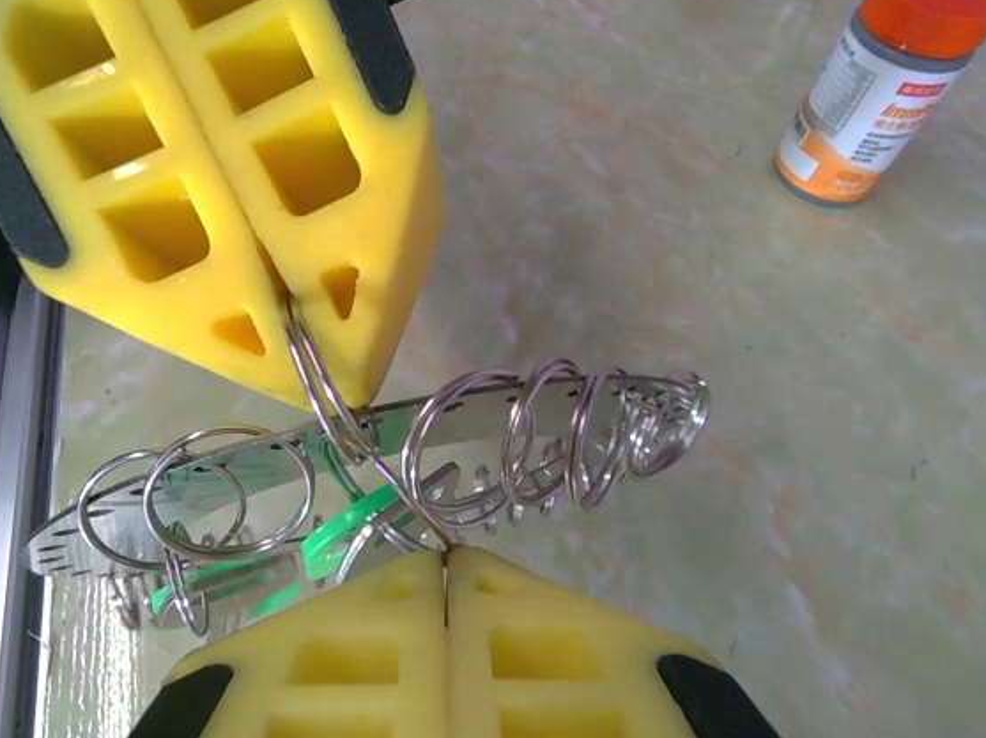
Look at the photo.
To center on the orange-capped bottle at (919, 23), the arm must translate right.
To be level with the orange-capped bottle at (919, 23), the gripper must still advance 23.8cm.
